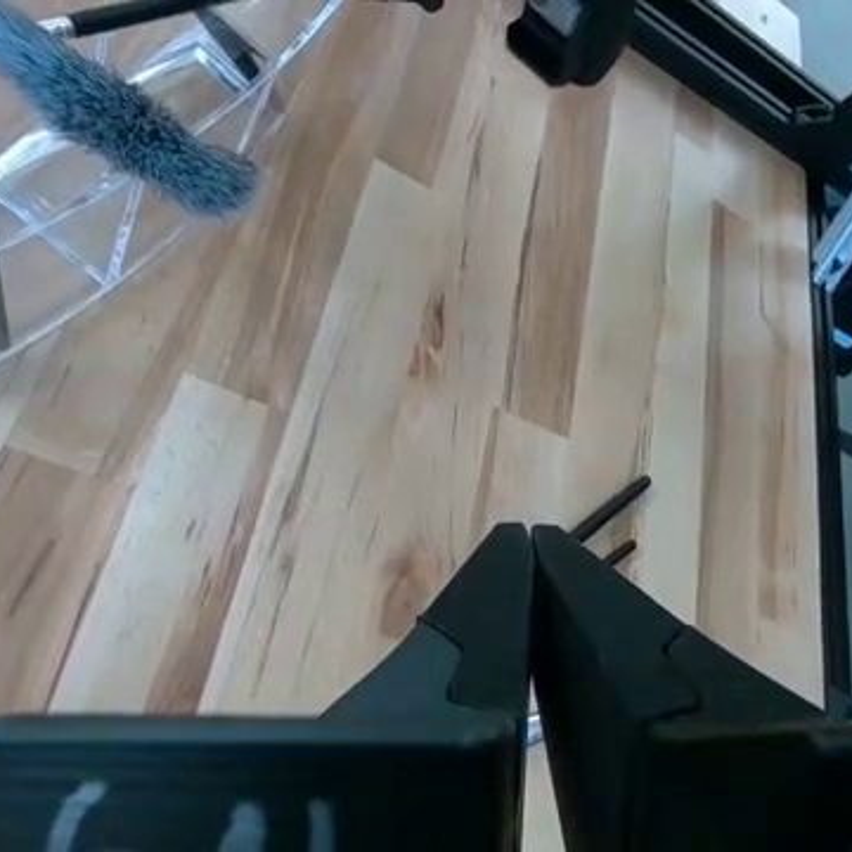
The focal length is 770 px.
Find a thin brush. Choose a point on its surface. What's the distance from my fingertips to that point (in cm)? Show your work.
Where the fingertips would meet: pixel (540, 566), depth ≈ 11.0 cm
Thin brush: pixel (88, 102), depth ≈ 16.9 cm
Forward = object depth − fingertip depth = 16.9 − 11.0 = 5.9 cm
Right of the fingertips ≈ -9.5 cm
Down from the fingertips ≈ -9.2 cm
Total distance = √(forward² + right² + down²) = √(5.9² + (-9.5)² + (-9.2)²) = 14.5 cm
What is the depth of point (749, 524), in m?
0.42
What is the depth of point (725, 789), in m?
0.05
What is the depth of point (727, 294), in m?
0.48
